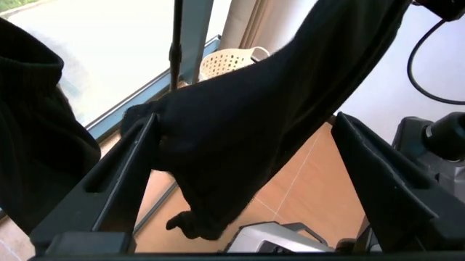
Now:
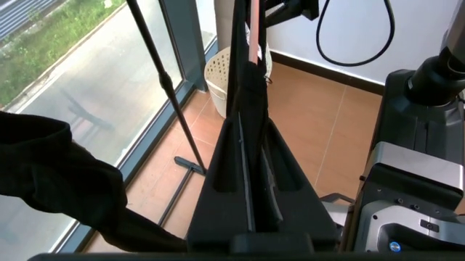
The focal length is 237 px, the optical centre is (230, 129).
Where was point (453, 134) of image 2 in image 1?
[460, 192]
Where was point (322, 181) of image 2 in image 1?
[287, 208]
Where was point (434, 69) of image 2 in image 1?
[460, 124]
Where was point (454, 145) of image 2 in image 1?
[460, 202]
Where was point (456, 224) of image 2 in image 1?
out of view
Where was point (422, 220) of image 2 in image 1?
out of view
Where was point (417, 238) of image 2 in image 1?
out of view
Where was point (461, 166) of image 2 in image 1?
out of view
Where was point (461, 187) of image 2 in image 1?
out of view
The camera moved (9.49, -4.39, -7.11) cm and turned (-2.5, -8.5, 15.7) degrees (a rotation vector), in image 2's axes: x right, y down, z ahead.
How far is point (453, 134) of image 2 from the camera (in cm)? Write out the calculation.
In image 1: (460, 192)
Lens distortion: small
Without the rotation = (460, 192) rotated by (2.5, 8.5, -15.7) degrees = (548, 111)
Parallax in x = 548 − 453 = 95 px
Pixels from centre = 548 − 230 = 318 px
Depth = (focal length × move right − pixels from centre × move ahead) ÷ parallax = (237 × 9.49 − 318 × (-7.11)) ÷ 95 = (2249.13 − (-2260.98)) ÷ 95 = 4510.11 ÷ 95 = 47.5 cm
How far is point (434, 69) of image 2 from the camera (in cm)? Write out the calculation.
In image 1: (460, 124)
Lens distortion: small
Without the rotation = (460, 124) rotated by (2.5, 8.5, -15.7) degrees = (528, 33)
Parallax in x = 528 − 434 = 94 px
Pixels from centre = 528 − 230 = 298 px
Depth = (focal length × move right − pixels from centre × move ahead) ÷ parallax = (237 × 9.49 − 298 × (-7.11)) ÷ 94 = (2249.13 − (-2118.78)) ÷ 94 = 4367.91 ÷ 94 = 46.5 cm
